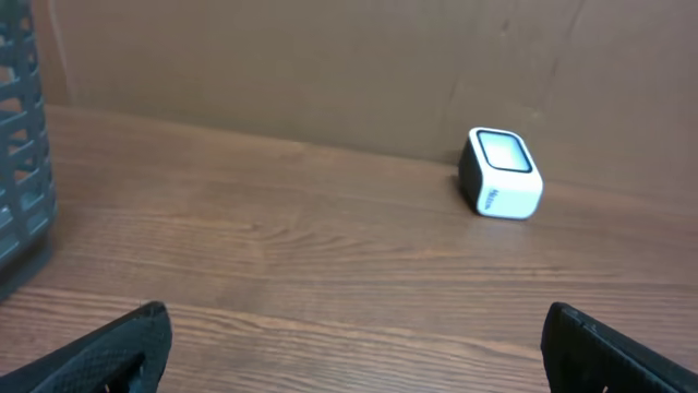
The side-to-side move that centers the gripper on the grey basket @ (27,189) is 0.24 meters to the left.
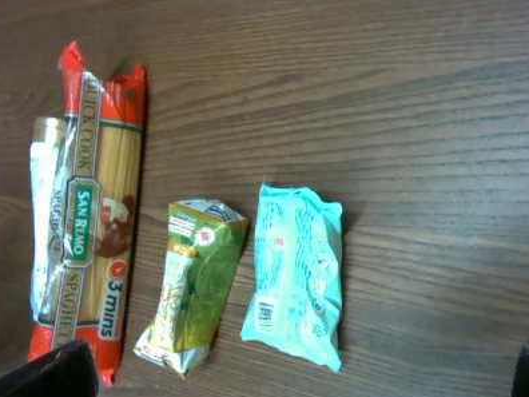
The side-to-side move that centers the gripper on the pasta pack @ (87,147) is 0.19 meters to the left.
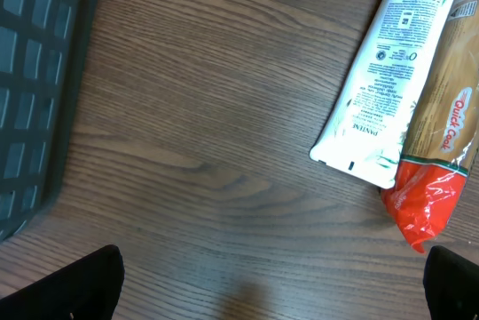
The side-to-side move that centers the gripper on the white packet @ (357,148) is 0.08 meters to the right.
